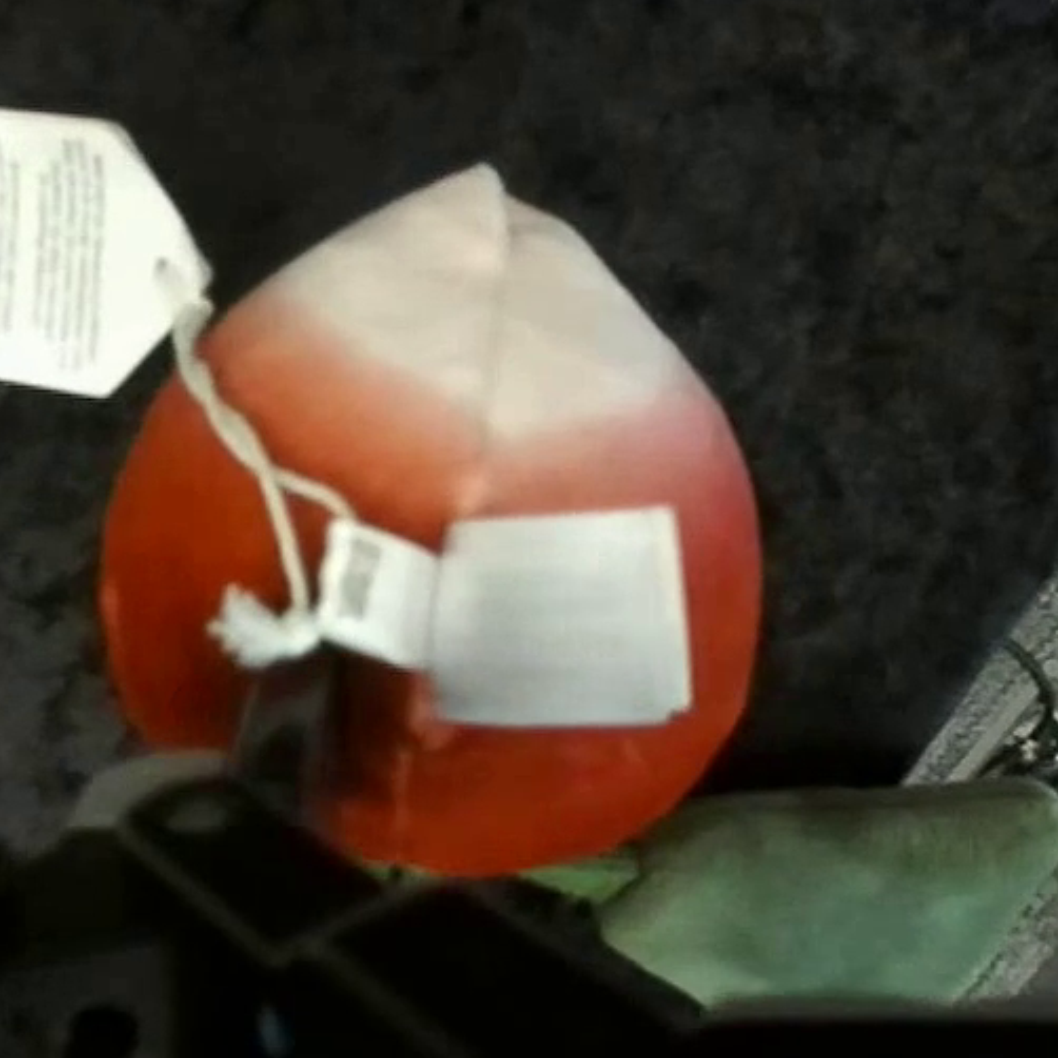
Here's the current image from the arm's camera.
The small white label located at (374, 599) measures 1.1 cm across.
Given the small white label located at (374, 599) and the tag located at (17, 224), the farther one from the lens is the tag.
